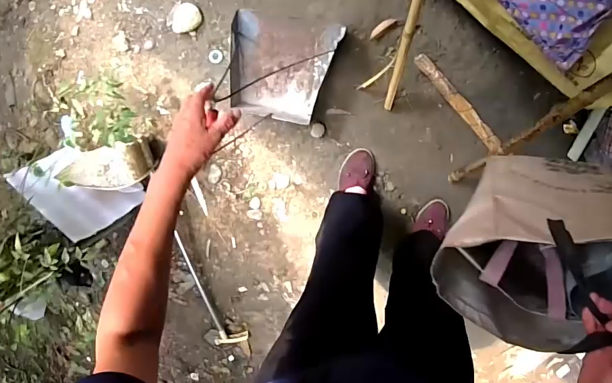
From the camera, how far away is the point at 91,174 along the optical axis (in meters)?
1.048

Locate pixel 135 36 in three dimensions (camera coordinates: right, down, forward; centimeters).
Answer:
(-53.0, -48.5, 114.9)

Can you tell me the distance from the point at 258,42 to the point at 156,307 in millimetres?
870

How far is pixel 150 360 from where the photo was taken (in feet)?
1.148

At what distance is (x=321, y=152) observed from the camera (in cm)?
119.4

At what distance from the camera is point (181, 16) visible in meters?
1.092

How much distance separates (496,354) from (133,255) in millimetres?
1523

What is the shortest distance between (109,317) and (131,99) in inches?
40.12

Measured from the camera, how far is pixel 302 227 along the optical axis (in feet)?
4.115

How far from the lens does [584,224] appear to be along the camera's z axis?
0.445 meters

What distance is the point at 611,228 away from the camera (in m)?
0.419

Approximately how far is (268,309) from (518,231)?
3.371 feet

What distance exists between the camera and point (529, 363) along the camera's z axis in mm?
1493

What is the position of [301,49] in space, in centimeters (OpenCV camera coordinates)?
(-1.5, -37.7, 106.4)

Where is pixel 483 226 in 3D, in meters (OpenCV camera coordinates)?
(0.219, 0.041, 0.480)

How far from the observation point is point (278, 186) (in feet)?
4.083
